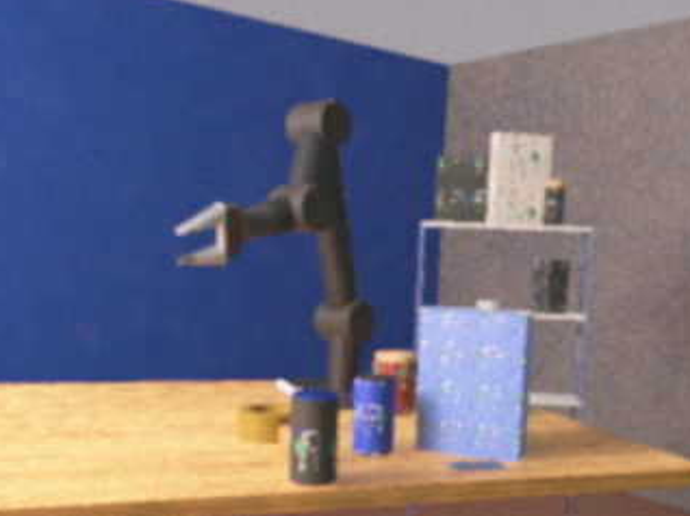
Do you think the box seen at column 474, row 382 or the jar seen at column 404, row 373 is closer to the camera? -> The box.
Could you estimate how far the spot at column 354, row 447 is from the camera? -> Around 1.3 m.
Depth-wise, the can seen at column 313, row 436 or the spot at column 356, row 380: which comes first? -> The can seen at column 313, row 436.
Check: the spot at column 545, row 287 nearer than 6 m to camera? -> Yes.
